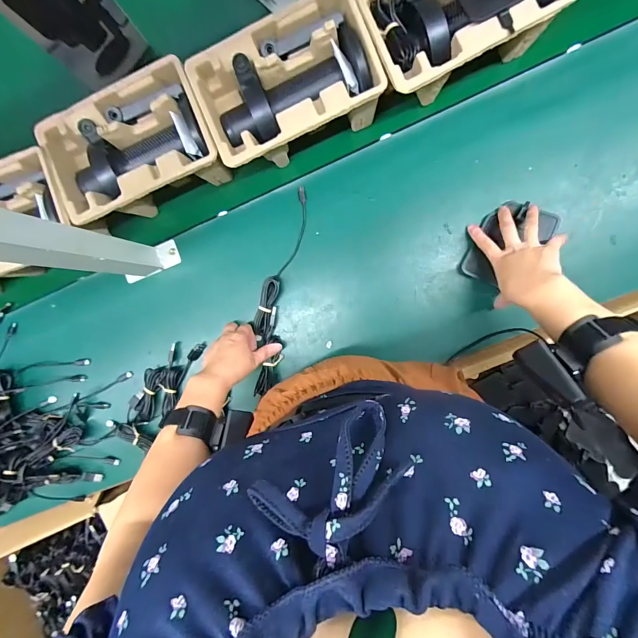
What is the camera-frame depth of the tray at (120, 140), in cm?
50.8
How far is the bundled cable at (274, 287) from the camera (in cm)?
55.1
